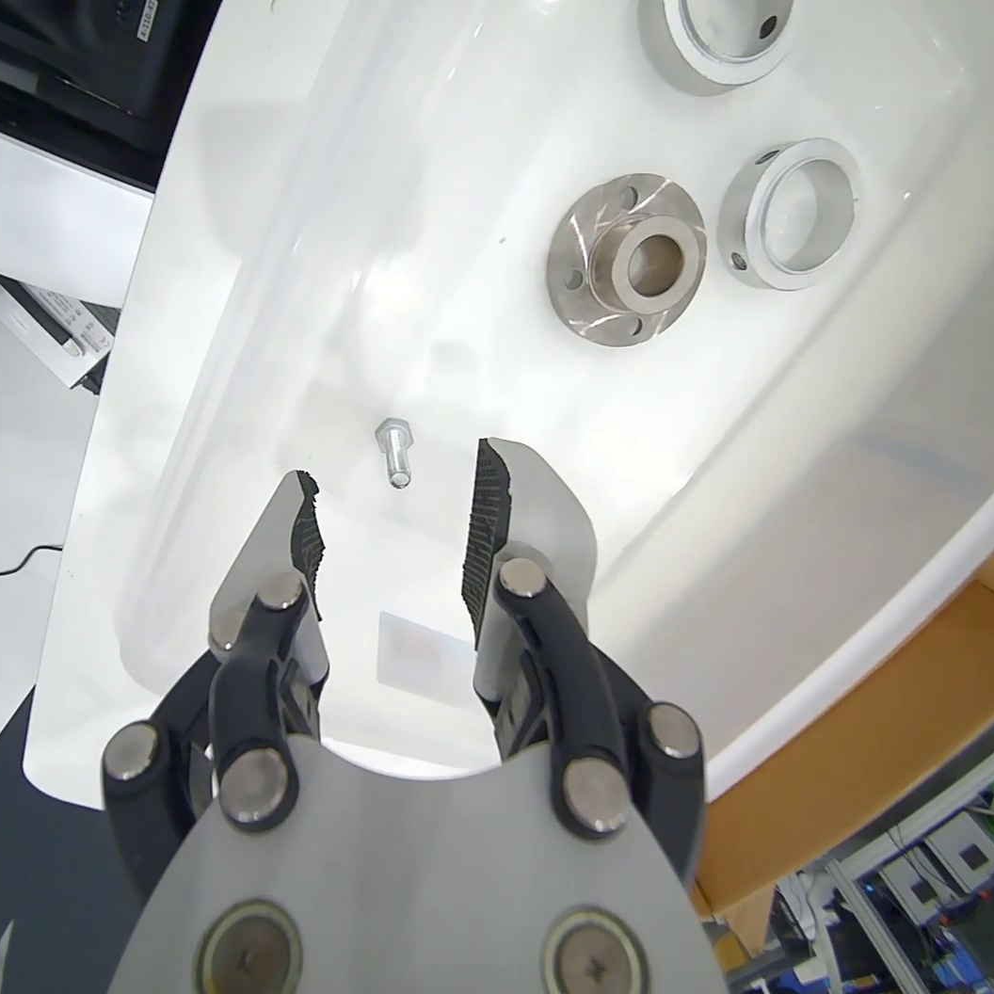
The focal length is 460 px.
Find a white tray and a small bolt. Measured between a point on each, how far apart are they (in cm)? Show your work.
White tray: pixel (234, 312), depth ≈ 15.9 cm
Small bolt: pixel (396, 455), depth ≈ 17.6 cm
Gap in the image plane ≈ 7.4 cm
Depth gap = 17.6 - 15.9 = 1.7 cm
Straight-line distance = √(gap in the image plane² + depth gap²) = √(7.4² + 1.7²) = 7.6 cm
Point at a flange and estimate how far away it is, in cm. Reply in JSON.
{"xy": [625, 276], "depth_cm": 14.1}
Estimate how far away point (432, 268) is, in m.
0.158
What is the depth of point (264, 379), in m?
0.171
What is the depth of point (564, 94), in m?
0.138
